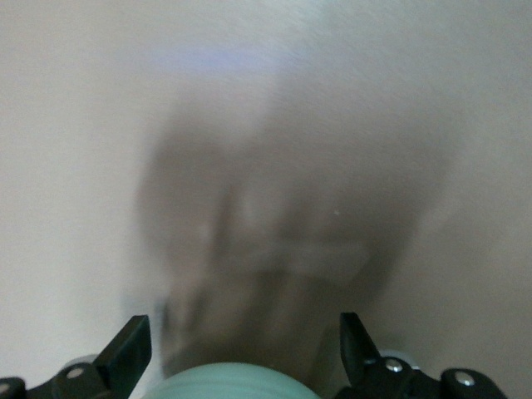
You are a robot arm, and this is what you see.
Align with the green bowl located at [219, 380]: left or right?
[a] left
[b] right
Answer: a
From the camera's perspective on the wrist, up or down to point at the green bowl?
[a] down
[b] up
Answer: a
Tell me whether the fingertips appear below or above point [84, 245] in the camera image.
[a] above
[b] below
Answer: b
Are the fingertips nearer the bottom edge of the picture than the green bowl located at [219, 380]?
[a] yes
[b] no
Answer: b
